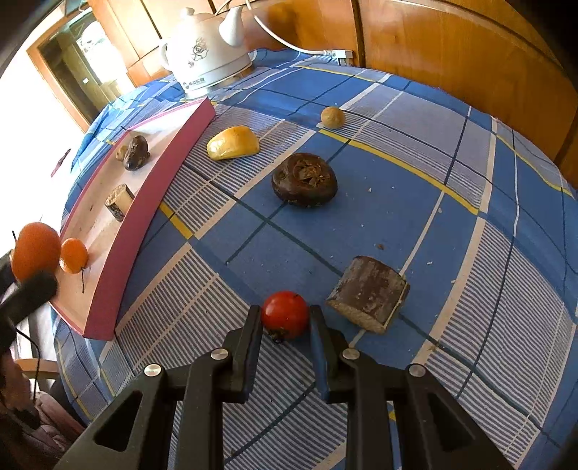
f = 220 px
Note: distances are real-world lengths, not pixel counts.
Tell me the distance between the spot at pixel (462, 145) and the spot at pixel (419, 120). -> 5.4 cm
The spot at pixel (301, 334) or the spot at pixel (185, 77): which one is farther away from the camera? -> The spot at pixel (185, 77)
I want to know how far the spot at pixel (419, 120) is from the camera. -> 17.7 cm
